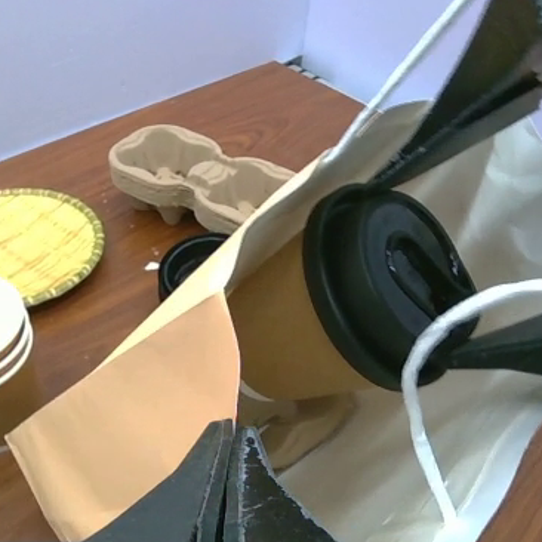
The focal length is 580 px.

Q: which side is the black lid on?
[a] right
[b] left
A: a
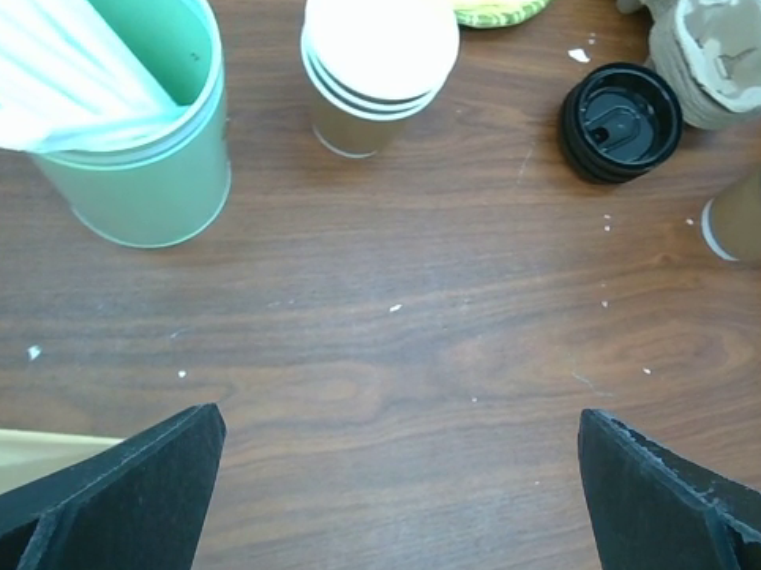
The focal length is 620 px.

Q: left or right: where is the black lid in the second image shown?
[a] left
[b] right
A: b
